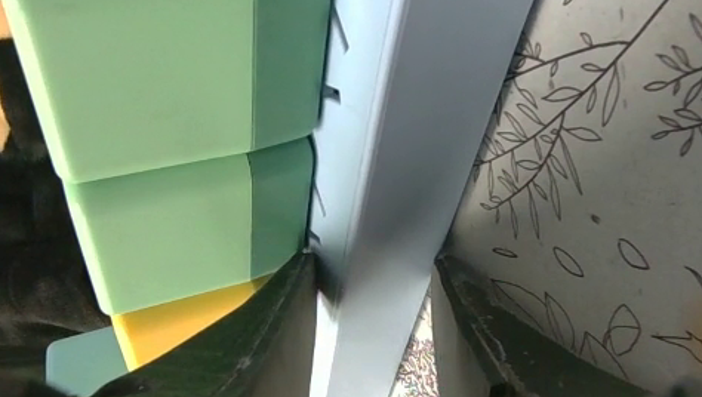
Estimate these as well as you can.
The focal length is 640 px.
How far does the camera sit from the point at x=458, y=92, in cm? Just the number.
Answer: 10.5
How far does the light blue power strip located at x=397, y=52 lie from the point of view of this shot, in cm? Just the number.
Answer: 9.2
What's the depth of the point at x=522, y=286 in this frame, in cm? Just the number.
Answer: 12.5
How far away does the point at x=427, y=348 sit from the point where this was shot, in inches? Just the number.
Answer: 6.9
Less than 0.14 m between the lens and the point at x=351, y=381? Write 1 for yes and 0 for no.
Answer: 0
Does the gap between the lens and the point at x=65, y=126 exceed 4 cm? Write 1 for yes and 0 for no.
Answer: 1
